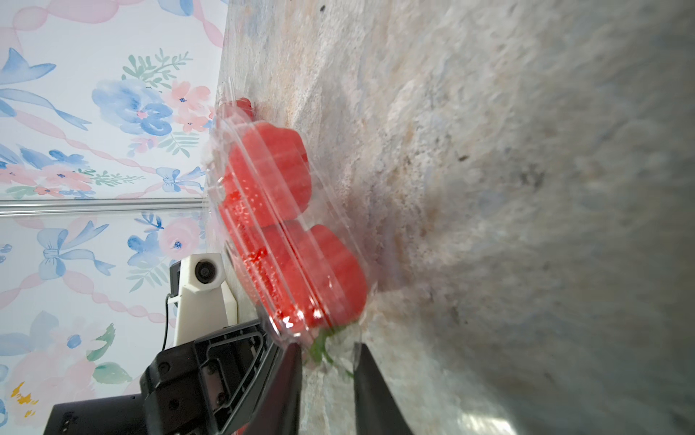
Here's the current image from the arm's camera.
(1) Hey, which is nearer the camera, point (x=151, y=187) or point (x=248, y=67)? Format: JSON
Solution: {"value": "point (x=248, y=67)"}
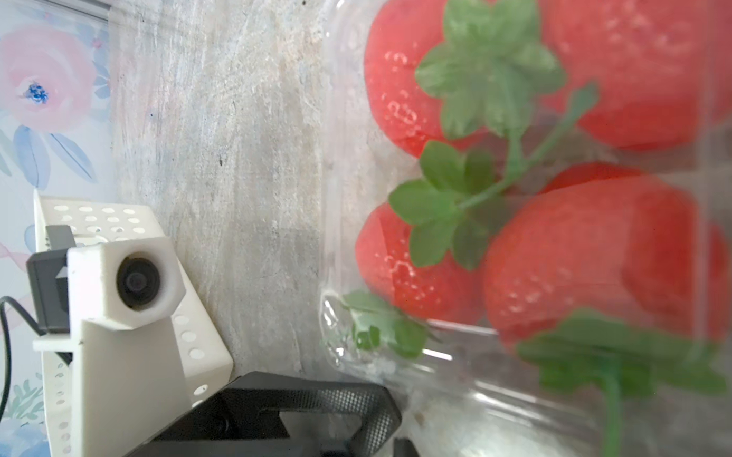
(2) Hey, which is nearer the camera, point (x=107, y=158) or point (x=339, y=60)? Format: JSON
Solution: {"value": "point (x=339, y=60)"}
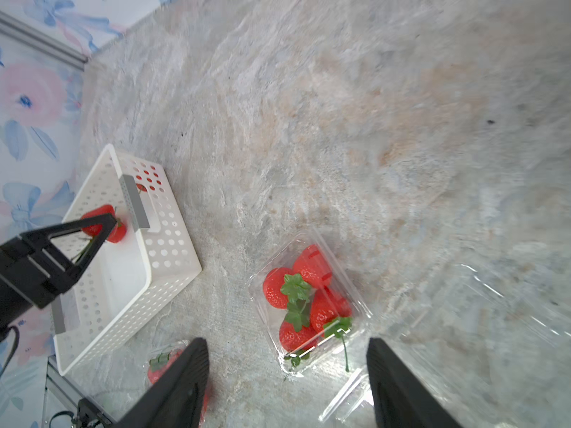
(3) Hey, which is nearer the camera, point (x=251, y=341) or point (x=31, y=110)? Format: JSON
Solution: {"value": "point (x=251, y=341)"}
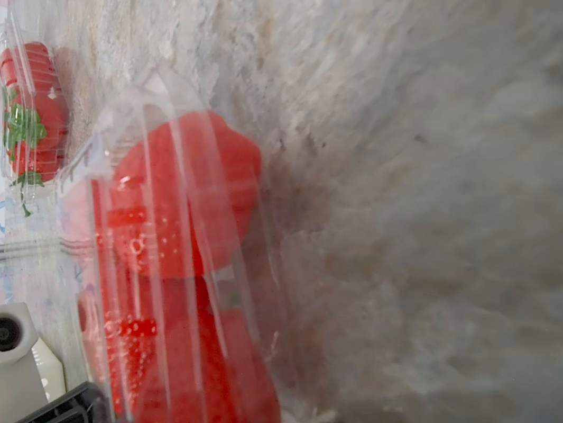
(4) Hey, which is nearer the camera, point (x=3, y=245) or point (x=194, y=77)? Format: JSON
Solution: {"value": "point (x=194, y=77)"}
